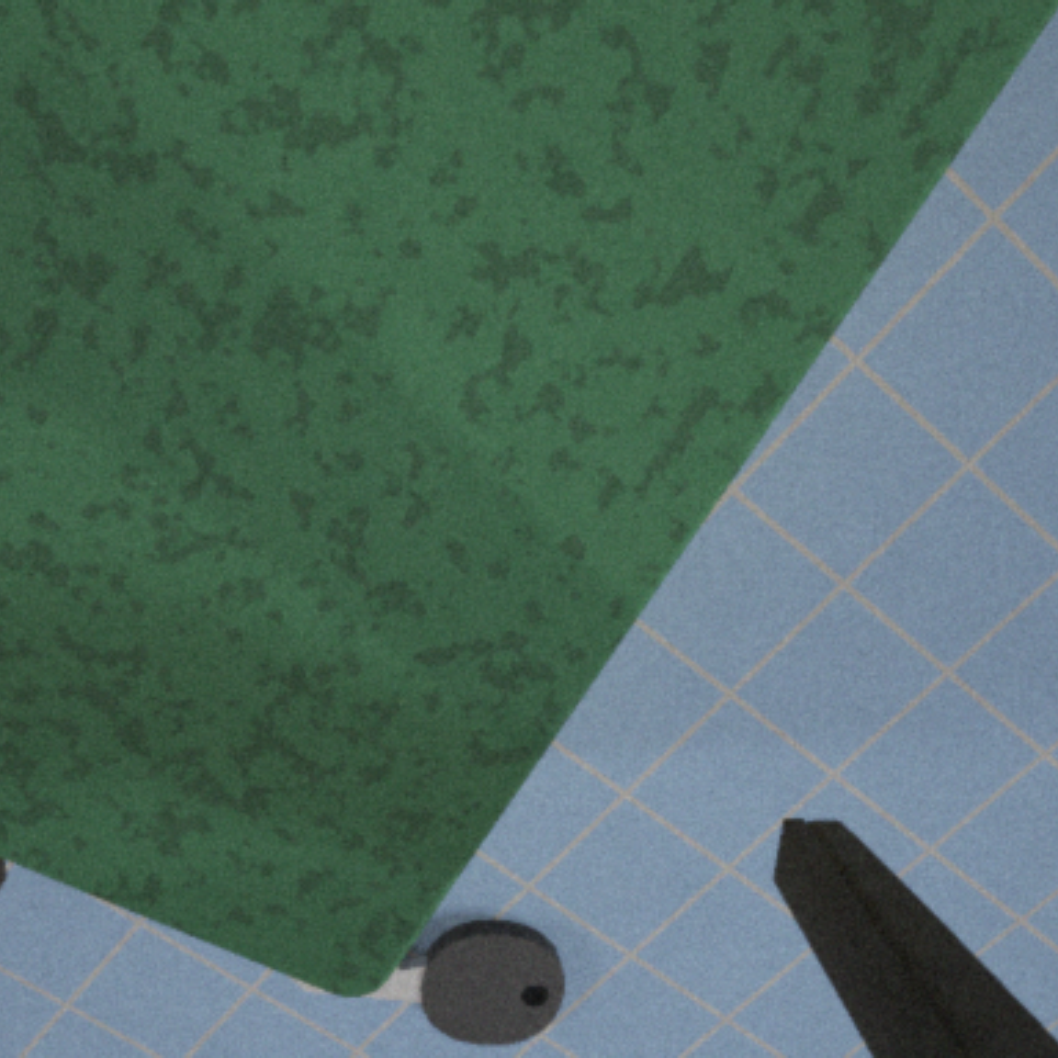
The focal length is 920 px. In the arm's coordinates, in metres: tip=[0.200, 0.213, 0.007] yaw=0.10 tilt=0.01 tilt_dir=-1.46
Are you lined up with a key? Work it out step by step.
Key: pixel (480, 982)
Where the gripper would land: (391, 724)
Offset right in the picture: about 0.012 m
Offset up in the picture: about -0.039 m
Picture right, in the arm's axes = (cos(yaw), sin(yaw)) = (cos(0.10), sin(0.10)) = (0.995, 0.100)
Picture up, in the arm's axes = (-sin(yaw), cos(yaw)) = (-0.100, 0.995)
Move = offset right * picture right + offset up * picture up = 0.012 * (0.995, 0.100) + (-0.039) * (-0.100, 0.995) = (0.016, -0.038) m
Goal = tip + move = (0.200, 0.213) + (0.016, -0.038) = (0.216, 0.175) m
Length of the move = sqrt(0.016^2 + (-0.038)^2) = 0.041 m
Lined up (within 0.02 m)? 0.041 >= 0.02, so no
